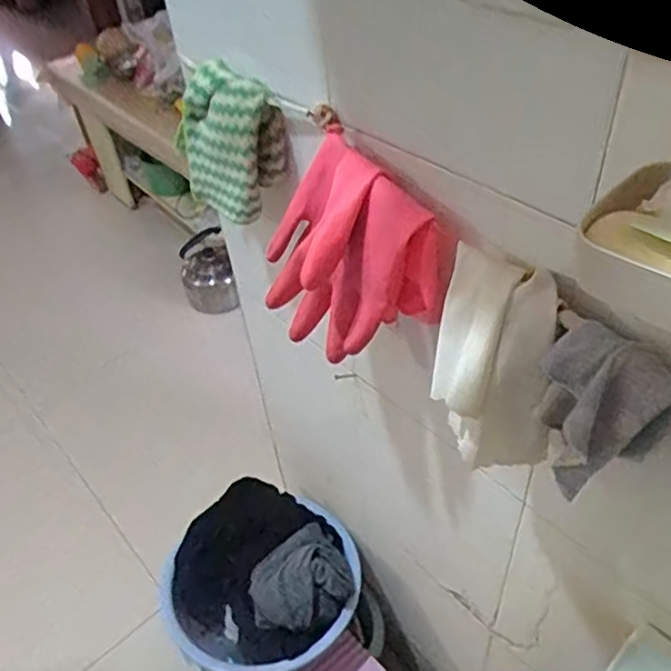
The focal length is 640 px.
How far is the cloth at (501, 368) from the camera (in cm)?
46.7
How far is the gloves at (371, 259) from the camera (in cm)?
54.4
